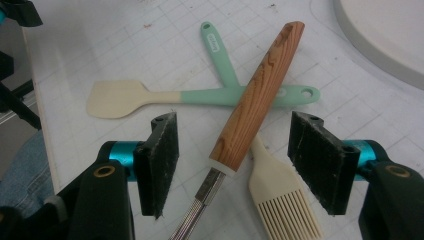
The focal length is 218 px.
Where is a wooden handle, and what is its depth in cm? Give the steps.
Pixel: (254, 94)
Edge pixels: (247, 86), (273, 99)
Size in pixels = √((273 - 247)² + (99 - 86)²) = 29 px
Real size ≈ 1.9 cm
Depth = focal length × real size / size in pixels = 218 × 1.9 / 29 = 14.3 cm
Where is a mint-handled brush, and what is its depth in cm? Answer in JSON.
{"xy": [282, 205], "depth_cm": 13.3}
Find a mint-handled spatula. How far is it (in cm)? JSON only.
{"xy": [117, 99], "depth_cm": 20.6}
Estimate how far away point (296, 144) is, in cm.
9.9
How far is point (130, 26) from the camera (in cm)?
25.2
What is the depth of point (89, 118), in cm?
20.9
